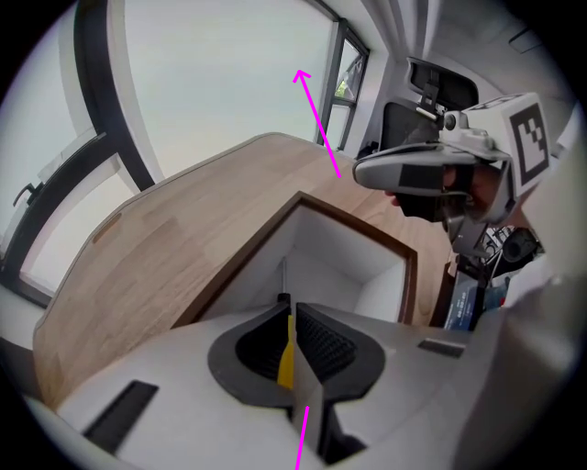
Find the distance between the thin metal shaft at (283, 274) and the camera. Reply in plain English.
The thin metal shaft at (283, 274) sits 17.1 cm from the camera.
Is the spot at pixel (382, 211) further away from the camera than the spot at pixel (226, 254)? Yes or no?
Yes
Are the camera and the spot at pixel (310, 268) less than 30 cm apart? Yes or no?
Yes
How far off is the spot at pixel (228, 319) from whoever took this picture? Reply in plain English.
The distance from the camera to the spot at pixel (228, 319) is 6.6 cm.
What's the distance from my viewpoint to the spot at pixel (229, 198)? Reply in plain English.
The distance between the camera and the spot at pixel (229, 198) comes out to 25.5 cm.
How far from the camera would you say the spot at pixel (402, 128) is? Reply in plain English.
The spot at pixel (402, 128) has a depth from the camera of 48.6 cm.
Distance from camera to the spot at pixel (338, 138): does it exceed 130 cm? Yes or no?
Yes
